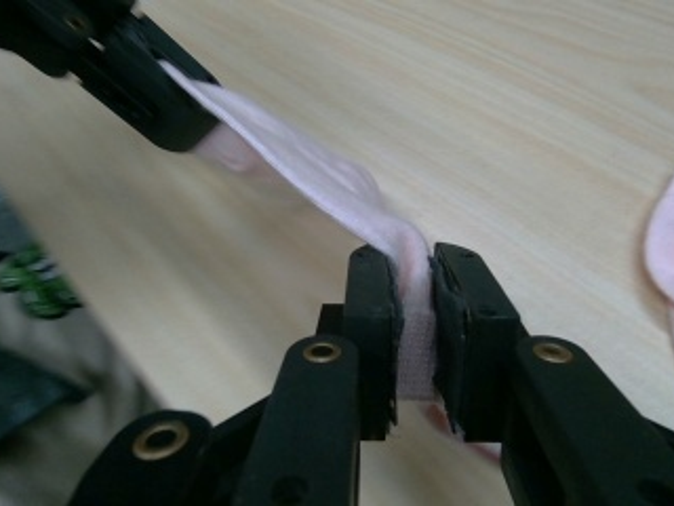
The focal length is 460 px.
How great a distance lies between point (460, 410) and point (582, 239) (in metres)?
0.132

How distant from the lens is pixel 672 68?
207mm

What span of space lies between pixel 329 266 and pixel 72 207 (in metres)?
0.138

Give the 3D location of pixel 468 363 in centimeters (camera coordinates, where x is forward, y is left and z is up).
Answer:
(7.0, -2.0, -1.7)

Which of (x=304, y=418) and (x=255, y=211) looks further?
(x=255, y=211)

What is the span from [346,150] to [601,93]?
12.4 cm

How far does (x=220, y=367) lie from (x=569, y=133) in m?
0.181

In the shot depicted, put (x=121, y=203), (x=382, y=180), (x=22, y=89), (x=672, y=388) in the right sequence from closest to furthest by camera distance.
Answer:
(x=672, y=388) < (x=382, y=180) < (x=121, y=203) < (x=22, y=89)

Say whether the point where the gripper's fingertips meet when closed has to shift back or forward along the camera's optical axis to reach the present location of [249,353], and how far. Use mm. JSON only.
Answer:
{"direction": "forward", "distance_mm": 68}

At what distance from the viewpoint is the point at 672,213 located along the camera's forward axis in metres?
0.164

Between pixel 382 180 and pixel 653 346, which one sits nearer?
pixel 653 346

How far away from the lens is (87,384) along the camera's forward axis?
1.000 ft

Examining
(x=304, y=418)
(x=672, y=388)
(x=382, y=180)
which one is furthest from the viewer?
(x=382, y=180)

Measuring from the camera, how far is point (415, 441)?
151 mm

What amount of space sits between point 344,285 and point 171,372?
74 millimetres

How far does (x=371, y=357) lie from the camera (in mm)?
72

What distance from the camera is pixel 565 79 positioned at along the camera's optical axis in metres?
0.216

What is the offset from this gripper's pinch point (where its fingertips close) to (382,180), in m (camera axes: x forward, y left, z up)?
(0.096, -0.003, 0.039)

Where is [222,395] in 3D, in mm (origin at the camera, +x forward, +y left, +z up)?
(173, 42, -53)

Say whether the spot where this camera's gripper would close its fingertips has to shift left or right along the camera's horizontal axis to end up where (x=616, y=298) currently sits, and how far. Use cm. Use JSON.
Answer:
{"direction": "right", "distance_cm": 8.5}

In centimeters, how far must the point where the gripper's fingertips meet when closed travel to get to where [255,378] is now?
8.8

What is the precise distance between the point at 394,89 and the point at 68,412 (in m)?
0.278

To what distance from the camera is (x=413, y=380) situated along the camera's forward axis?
0.086 meters

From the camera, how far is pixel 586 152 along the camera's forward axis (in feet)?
0.635

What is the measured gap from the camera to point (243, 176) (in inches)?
8.82

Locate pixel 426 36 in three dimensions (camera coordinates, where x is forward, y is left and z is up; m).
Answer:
(0.249, -0.050, 0.119)
